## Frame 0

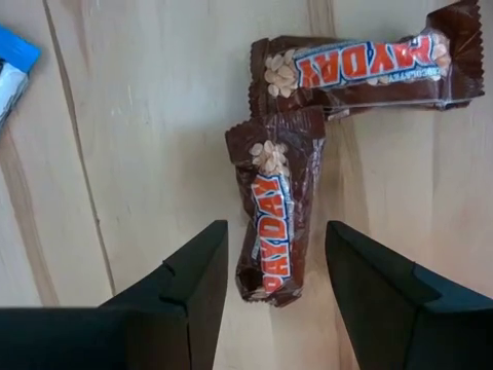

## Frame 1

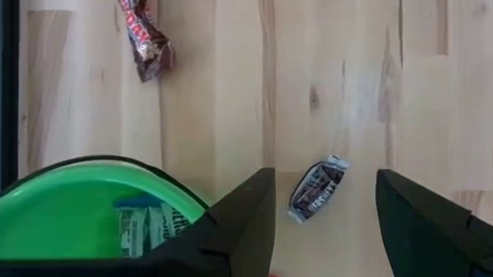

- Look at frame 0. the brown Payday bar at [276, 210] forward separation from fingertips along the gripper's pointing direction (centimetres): 2.8
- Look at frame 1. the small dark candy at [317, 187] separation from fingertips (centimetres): 21.6
